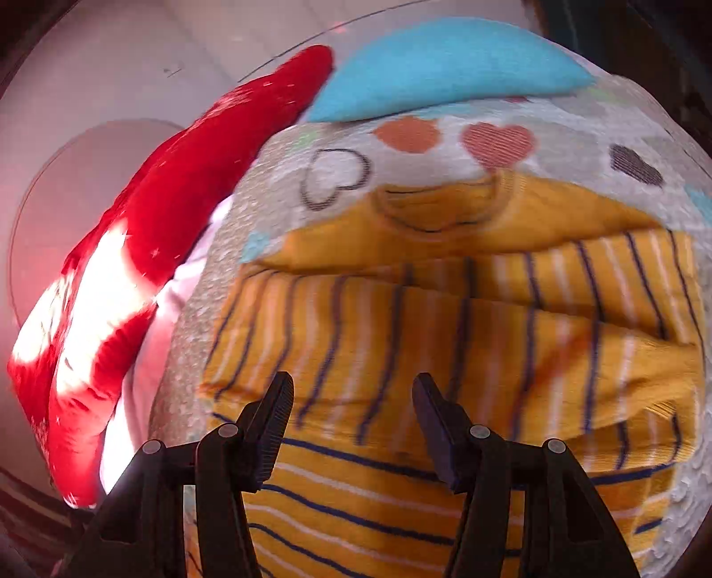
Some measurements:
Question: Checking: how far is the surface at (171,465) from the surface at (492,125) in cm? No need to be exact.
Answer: 38cm

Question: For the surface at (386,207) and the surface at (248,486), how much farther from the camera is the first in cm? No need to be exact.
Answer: 18cm

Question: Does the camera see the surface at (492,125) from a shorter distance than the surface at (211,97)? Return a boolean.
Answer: True

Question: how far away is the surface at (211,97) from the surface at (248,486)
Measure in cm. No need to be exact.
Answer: 221cm

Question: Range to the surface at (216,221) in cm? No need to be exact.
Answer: 47cm

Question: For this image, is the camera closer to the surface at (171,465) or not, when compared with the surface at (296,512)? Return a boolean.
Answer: True

